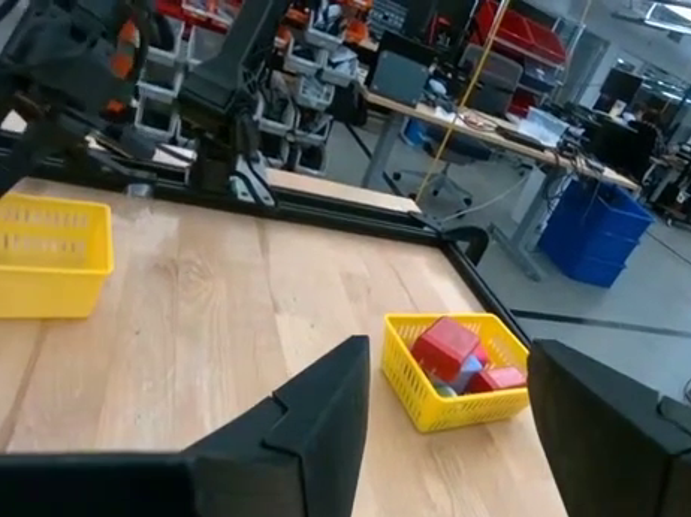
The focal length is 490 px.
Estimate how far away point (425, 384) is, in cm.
40.7
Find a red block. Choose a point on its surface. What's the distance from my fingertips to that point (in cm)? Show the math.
Where the fingertips would meet: pixel (447, 354), depth: about 10.9 cm
Red block: pixel (443, 348), depth: about 42.6 cm
Forward = object depth - fingertip depth = 42.6 - 10.9 = 31.7 cm
Right of the fingertips: about 2.7 cm
Down from the fingertips: about 4.9 cm
Distance = sqrt(forward^2 + right^2 + down^2) = sqrt(31.7^2 + 2.7^2 + 4.9^2) = 32.2 cm
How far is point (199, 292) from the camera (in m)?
0.482
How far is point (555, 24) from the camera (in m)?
5.229
